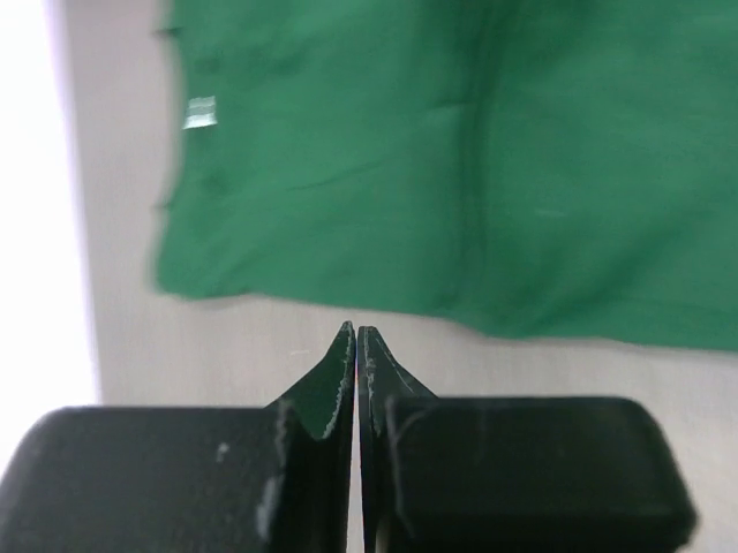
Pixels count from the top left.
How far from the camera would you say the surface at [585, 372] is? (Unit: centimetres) 21.7 centimetres
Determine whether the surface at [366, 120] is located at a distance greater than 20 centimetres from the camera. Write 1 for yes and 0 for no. 1
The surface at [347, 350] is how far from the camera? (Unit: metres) 0.120 metres
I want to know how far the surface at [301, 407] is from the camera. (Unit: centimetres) 8.2 centimetres
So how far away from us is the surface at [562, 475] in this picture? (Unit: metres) 0.031 metres
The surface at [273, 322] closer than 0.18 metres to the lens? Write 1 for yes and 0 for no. 0
